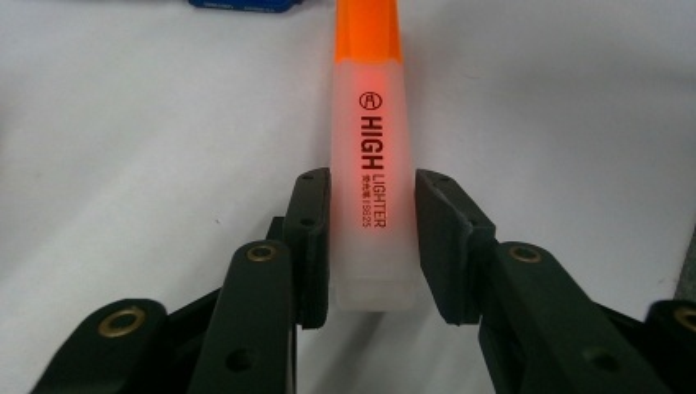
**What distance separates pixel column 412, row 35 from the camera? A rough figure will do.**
16 cm

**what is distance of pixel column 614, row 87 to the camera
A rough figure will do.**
15 cm

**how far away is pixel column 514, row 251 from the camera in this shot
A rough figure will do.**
7 cm

